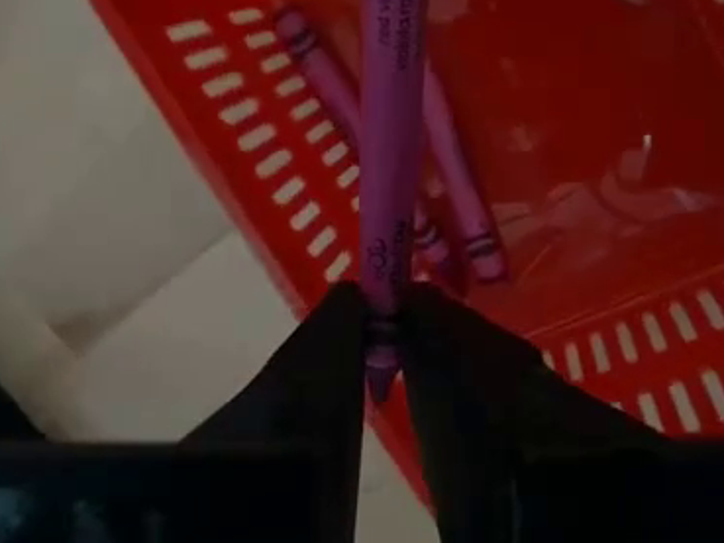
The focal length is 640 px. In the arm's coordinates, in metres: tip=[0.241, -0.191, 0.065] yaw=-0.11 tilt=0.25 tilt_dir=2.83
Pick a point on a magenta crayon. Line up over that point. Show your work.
Magenta crayon: at (477, 230)
Going straight down, the gripper lands at: (432, 189)
Offset right in the image ≈ 0.013 m
Offset up in the image ≈ -0.010 m
Image right, in the arm's axes = (cos(yaw), sin(yaw)) = (cos(-0.11), sin(-0.11)) = (0.994, -0.110)
Image up, in the arm's axes = (-sin(yaw), cos(yaw)) = (0.110, 0.994)
Move = offset right * image right + offset up * image up = 0.013 * (0.994, -0.110) + (-0.010) * (0.110, 0.994) = (0.012, -0.011) m
Target = tip + move = (0.241, -0.191) + (0.012, -0.011) = (0.253, -0.202) m
Length of the move = sqrt(0.012^2 + (-0.011)^2) = 0.016 m
Already lined up (within 0.02 m)? 0.016 < 0.02, so yes
